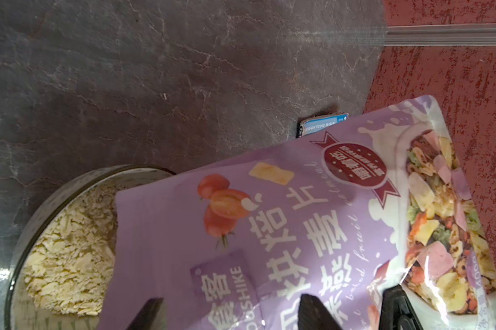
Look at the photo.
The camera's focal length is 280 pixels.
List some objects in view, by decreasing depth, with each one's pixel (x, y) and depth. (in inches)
- blue battery: [307, 126], 17.5 in
- oat flakes: [68, 270], 6.3 in

